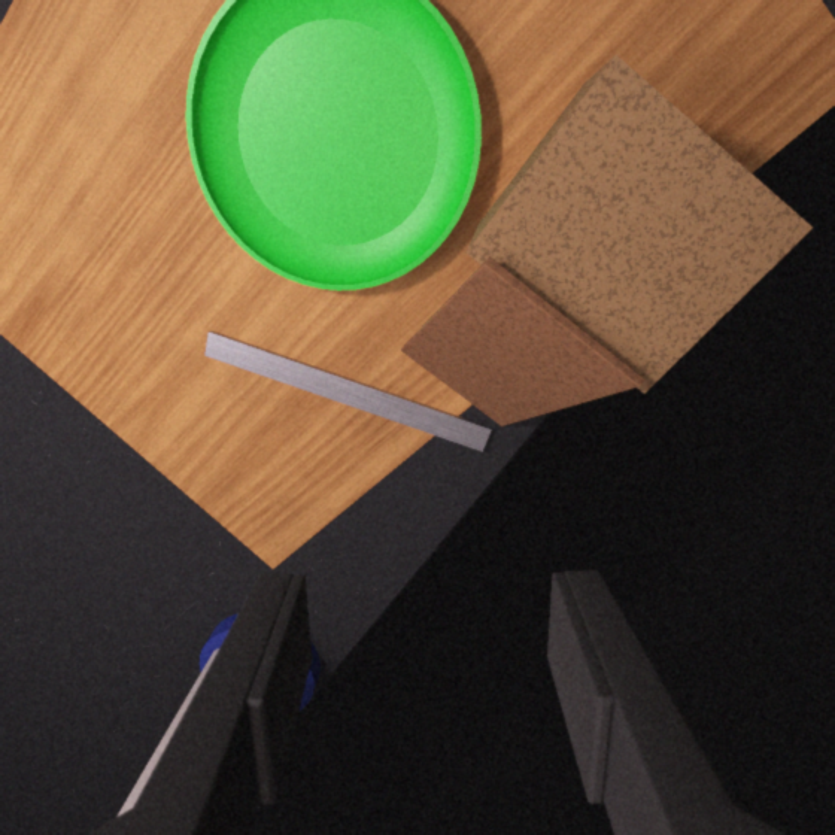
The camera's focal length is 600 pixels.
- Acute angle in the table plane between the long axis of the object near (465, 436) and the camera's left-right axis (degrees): 17
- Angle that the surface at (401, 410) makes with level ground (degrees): 0
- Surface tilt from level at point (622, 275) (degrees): 0
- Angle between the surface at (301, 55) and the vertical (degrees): 90
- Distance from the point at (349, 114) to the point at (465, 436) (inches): 7.3
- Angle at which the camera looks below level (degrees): 65
